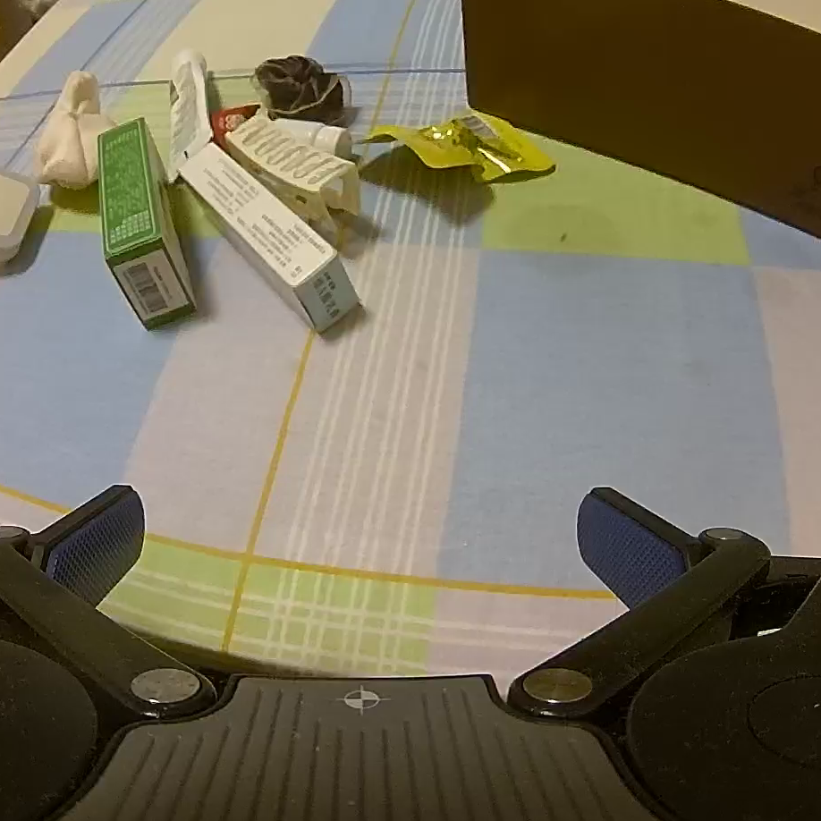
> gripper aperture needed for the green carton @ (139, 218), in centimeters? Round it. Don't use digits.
four centimetres
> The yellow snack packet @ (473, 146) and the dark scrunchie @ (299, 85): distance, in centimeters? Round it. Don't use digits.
twelve centimetres
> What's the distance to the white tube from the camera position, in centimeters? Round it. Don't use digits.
forty-five centimetres
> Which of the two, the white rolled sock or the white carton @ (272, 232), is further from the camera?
the white rolled sock
